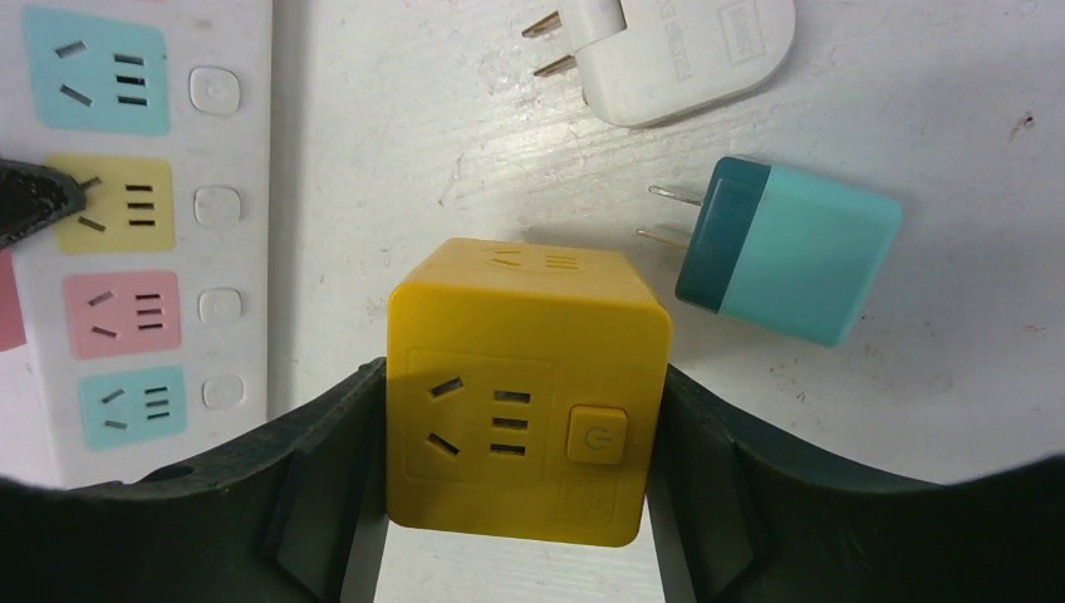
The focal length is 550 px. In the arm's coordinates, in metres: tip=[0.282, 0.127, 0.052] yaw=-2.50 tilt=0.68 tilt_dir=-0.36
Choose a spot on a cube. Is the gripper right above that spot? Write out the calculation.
Cube: pixel (529, 377)
Where the gripper would land: (517, 367)
Error right in the image ~ 0.017 m
Error up in the image ~ 0.014 m
Image right, in the arm's axes = (cos(yaw), sin(yaw)) = (cos(-2.50), sin(-2.50)) = (-0.801, -0.598)
Image up, in the arm's axes = (-sin(yaw), cos(yaw)) = (0.598, -0.801)
Move = error right * image right + error up * image up = 0.017 * (-0.801, -0.598) + 0.014 * (0.598, -0.801) = (-0.005, -0.021) m
Target = tip + move = (0.282, 0.127) + (-0.005, -0.021) = (0.277, 0.106) m
Distance to move = sqrt((-0.005)**2 + (-0.021)**2) = 0.022 m
Lined up (within 0.02 m)? 0.022 >= 0.02, so no
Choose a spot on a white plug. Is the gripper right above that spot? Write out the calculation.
White plug: pixel (680, 58)
Where the gripper would land: (517, 367)
Error right in the image ~ 0.031 m
Error up in the image ~ 0.080 m
Image right, in the arm's axes = (cos(yaw), sin(yaw)) = (cos(-2.50), sin(-2.50)) = (-0.801, -0.598)
Image up, in the arm's axes = (-sin(yaw), cos(yaw)) = (0.598, -0.801)
Move = error right * image right + error up * image up = 0.031 * (-0.801, -0.598) + 0.080 * (0.598, -0.801) = (0.023, -0.083) m
Target = tip + move = (0.282, 0.127) + (0.023, -0.083) = (0.305, 0.044) m
Distance to move = sqrt(0.023**2 + (-0.083)**2) = 0.086 m
Lined up (within 0.02 m)? 0.086 >= 0.02, so no
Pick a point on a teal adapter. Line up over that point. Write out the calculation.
Teal adapter: pixel (785, 249)
Where the gripper would land: (517, 367)
Error right in the image ~ 0.063 m
Error up in the image ~ 0.034 m
Image right, in the arm's axes = (cos(yaw), sin(yaw)) = (cos(-2.50), sin(-2.50)) = (-0.801, -0.598)
Image up, in the arm's axes = (-sin(yaw), cos(yaw)) = (0.598, -0.801)
Move = error right * image right + error up * image up = 0.063 * (-0.801, -0.598) + 0.034 * (0.598, -0.801) = (-0.030, -0.065) m
Target = tip + move = (0.282, 0.127) + (-0.030, -0.065) = (0.252, 0.062) m
Distance to move = sqrt((-0.030)**2 + (-0.065)**2) = 0.072 m
Lined up before moving (within 0.02 m)? 0.072 >= 0.02, so no
